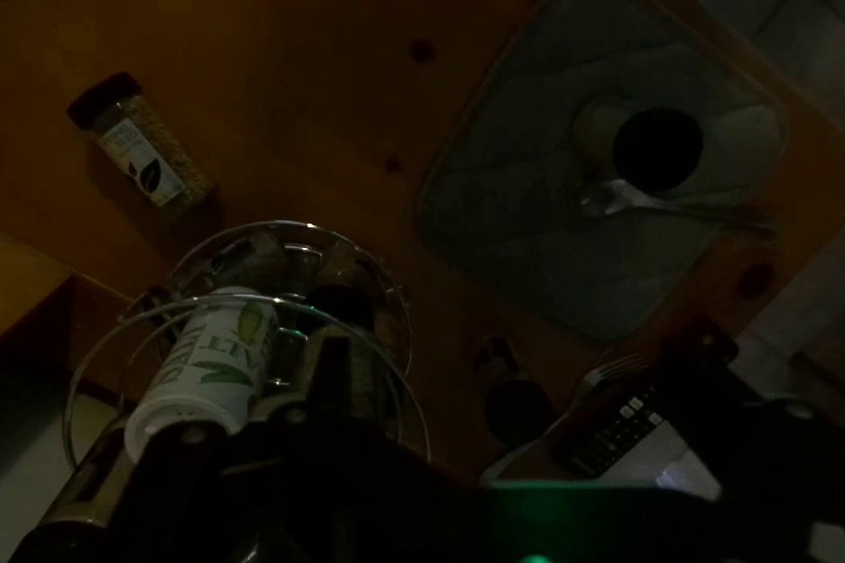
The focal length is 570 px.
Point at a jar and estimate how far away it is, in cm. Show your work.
Pixel: (109, 112)
Edges: (119, 168), (163, 125)
Span in the image = √((163 − 119)² + (168 − 125)²) = 62 px
Actual span ≈ 3.8 cm
Depth = focal length × actual span / span in the image = 570 × 3.8 / 62 = 34.9 cm
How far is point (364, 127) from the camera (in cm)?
39.3
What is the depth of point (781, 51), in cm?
127.7
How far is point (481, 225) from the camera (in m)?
0.417
